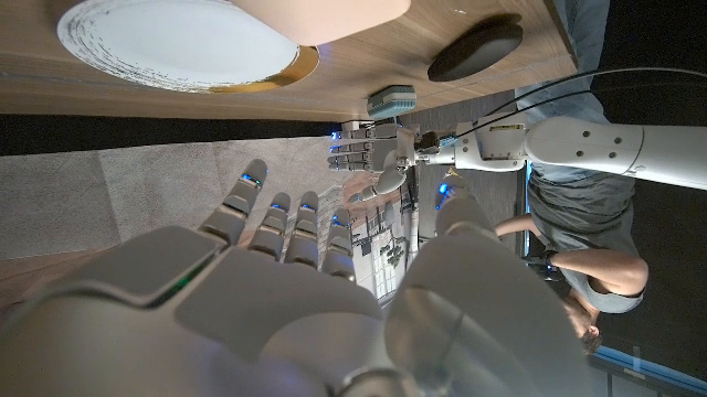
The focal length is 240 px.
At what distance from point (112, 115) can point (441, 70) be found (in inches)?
26.94

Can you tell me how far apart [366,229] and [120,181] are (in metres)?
0.815

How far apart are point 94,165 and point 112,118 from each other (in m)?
0.109

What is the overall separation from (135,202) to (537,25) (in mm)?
813

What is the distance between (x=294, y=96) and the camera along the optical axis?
21.54 inches

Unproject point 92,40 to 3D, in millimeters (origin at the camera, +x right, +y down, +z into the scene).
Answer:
(-258, -153, 246)

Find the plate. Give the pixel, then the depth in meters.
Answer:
[177, 44], 0.282 meters

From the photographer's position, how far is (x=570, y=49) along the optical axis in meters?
0.451

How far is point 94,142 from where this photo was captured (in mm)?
521

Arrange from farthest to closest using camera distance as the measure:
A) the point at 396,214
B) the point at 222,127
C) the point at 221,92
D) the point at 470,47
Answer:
1. the point at 396,214
2. the point at 222,127
3. the point at 221,92
4. the point at 470,47

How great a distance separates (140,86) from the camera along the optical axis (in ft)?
1.301

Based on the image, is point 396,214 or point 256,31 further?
point 396,214

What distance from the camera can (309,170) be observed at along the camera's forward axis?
0.872 meters

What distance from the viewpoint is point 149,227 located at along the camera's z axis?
1.900 ft

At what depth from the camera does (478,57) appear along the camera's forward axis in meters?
0.337

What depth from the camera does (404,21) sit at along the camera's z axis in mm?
290

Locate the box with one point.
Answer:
(330,13)

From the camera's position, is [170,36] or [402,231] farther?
[402,231]

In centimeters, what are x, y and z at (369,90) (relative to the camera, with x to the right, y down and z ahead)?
(4.9, -24.6, 57.3)
